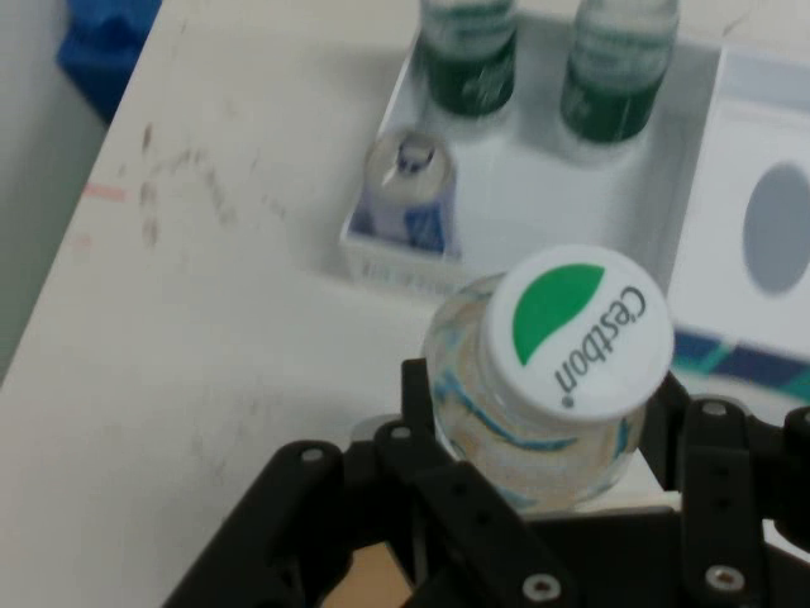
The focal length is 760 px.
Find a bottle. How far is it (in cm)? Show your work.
Pixel: (620, 56)
Edges: (567, 69), (660, 85)
Apparent span = sqrt((660 - 567)**2 + (85 - 69)**2) = 94 px
Actual span ~ 5.6 cm
Depth = focal length * actual span / apparent span = 760 * 5.6 / 94 = 45.3 cm
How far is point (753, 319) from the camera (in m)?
0.42
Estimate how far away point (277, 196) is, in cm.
56.3
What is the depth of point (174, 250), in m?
0.55
